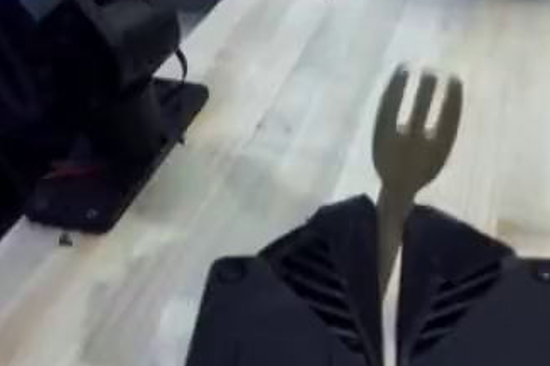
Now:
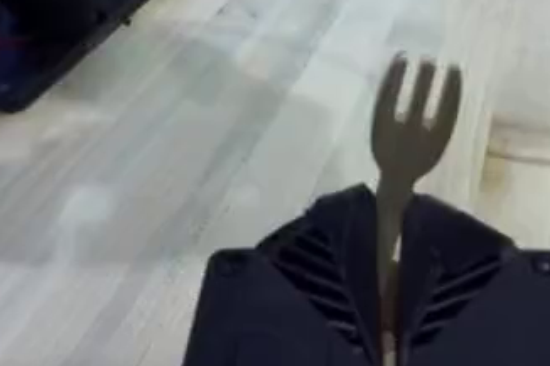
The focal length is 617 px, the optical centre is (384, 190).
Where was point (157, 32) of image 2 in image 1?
[209, 150]
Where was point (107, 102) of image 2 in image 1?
[177, 220]
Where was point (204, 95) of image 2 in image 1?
[257, 210]
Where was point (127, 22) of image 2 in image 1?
[181, 141]
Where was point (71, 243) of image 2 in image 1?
[172, 354]
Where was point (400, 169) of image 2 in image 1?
moved
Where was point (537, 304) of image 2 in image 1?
on the gripper
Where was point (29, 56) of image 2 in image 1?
[110, 183]
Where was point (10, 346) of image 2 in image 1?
out of view
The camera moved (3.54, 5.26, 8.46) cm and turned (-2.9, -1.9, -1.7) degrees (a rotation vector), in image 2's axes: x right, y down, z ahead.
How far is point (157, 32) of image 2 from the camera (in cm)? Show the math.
In image 1: (209, 150)
Lens distortion: small
With the camera's turn undone = (209, 150) rotated by (2.9, 1.9, 1.7) degrees = (232, 114)
Shift in y = 114 - 32 = 82 px
Pixels from centre = 114 - 190 = -76 px
Depth = (focal length * move down - pixels from centre * move ahead) / shift = (617 * 5.26 - (-76) * 8.46) / 82 = (3245.42 - (-642.96)) / 82 = 3888.38 / 82 = 47.4 cm
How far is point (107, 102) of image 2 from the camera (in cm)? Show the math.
In image 1: (177, 220)
Lens distortion: small
With the camera's turn undone = (177, 220) rotated by (2.9, 1.9, 1.7) degrees = (199, 183)
Shift in x = 199 - 107 = 92 px
Pixels from centre = 199 - 384 = -185 px
Depth = (focal length * move right - pixels from centre * move ahead) / shift = (617 * 3.54 - (-185) * 8.46) / 92 = (2184.18 - (-1565.1)) / 92 = 3749.28 / 92 = 40.8 cm
